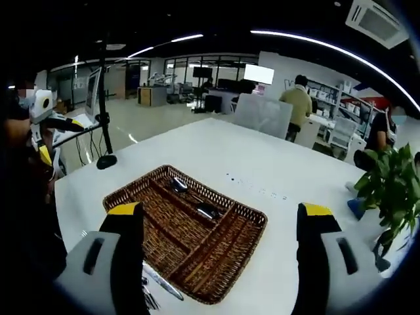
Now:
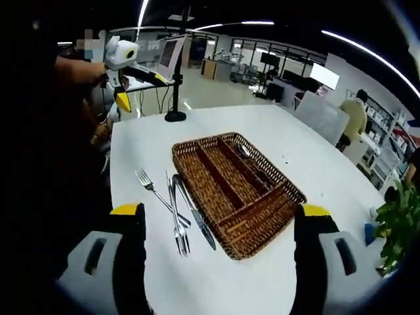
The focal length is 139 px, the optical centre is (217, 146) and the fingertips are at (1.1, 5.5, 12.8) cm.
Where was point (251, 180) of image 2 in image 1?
[194, 215]
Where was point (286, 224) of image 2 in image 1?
[252, 248]
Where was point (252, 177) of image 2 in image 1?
[193, 213]
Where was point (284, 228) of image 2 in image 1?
[251, 253]
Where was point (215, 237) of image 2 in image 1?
[176, 288]
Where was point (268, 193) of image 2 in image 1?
[219, 223]
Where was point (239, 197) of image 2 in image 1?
[182, 242]
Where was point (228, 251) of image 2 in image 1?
[195, 299]
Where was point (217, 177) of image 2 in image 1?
[155, 224]
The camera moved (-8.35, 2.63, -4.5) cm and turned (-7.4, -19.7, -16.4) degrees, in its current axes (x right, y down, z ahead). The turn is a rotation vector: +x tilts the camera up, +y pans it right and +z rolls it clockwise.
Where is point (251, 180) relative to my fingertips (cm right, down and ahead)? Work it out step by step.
Match in image 1: (194, 215)
Lens distortion: too large to triangulate
Depth by eye ≈ 38.0 cm
Right of the camera ≈ 9.6 cm
Down from the camera ≈ 9.6 cm
From the fingertips = (right, down, depth) - fingertips = (9.6, 9.6, 38.0) - (1.1, 5.5, 12.8) = (8.5, 4.1, 25.2) cm
Between the fingers? no
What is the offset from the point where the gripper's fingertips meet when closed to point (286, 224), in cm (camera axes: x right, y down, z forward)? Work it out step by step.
Match in image 1: (252, 248)
Lens distortion: too large to triangulate
Depth by eye ≈ 24.8 cm
Right of the camera ≈ 15.5 cm
Down from the camera ≈ 17.4 cm
From the fingertips = (right, down, depth) - fingertips = (15.5, 17.4, 24.8) - (1.1, 5.5, 12.8) = (14.4, 11.9, 12.0) cm
Between the fingers? no
